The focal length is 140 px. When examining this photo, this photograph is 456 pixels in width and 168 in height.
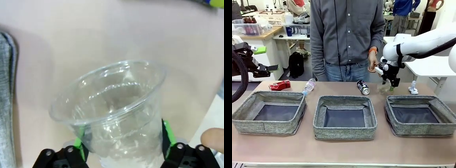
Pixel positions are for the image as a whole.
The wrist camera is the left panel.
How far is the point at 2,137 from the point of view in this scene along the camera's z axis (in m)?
0.149

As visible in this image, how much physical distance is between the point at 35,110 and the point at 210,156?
0.641 ft

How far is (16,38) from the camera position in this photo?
149 millimetres

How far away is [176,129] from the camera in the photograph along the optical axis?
160mm

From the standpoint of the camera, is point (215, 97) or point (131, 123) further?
point (215, 97)

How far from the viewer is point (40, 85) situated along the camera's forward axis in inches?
6.37

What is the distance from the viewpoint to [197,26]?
128mm

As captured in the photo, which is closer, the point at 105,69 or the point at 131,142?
the point at 131,142

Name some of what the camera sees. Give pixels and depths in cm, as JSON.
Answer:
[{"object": "cup", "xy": [110, 105], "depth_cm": 14.6}]

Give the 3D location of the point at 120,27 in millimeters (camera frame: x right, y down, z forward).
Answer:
(8, -56, 137)

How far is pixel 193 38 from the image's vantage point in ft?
0.433

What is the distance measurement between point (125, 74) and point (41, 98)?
107mm

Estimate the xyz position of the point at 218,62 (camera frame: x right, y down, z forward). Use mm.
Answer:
(122, -26, 134)

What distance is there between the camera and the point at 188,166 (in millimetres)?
85

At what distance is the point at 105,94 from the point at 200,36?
11.9 cm

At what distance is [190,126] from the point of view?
15.8 centimetres

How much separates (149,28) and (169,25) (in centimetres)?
2.1

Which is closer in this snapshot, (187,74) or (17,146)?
(187,74)
